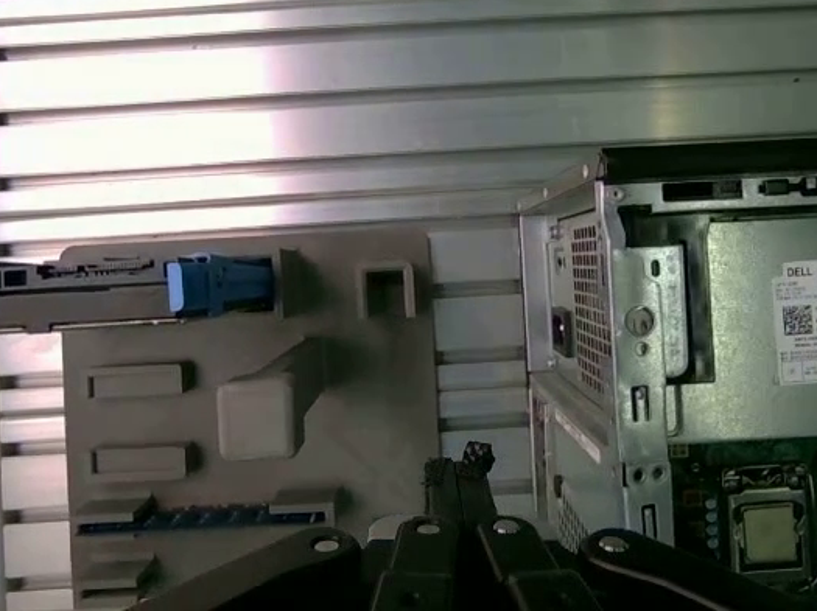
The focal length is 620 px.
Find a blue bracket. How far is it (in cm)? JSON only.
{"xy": [212, 285], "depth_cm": 22.7}
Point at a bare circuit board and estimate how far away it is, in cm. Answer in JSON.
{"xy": [758, 506], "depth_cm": 34.2}
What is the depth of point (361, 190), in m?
0.369
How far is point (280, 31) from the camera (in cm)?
37.2
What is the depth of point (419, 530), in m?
0.114
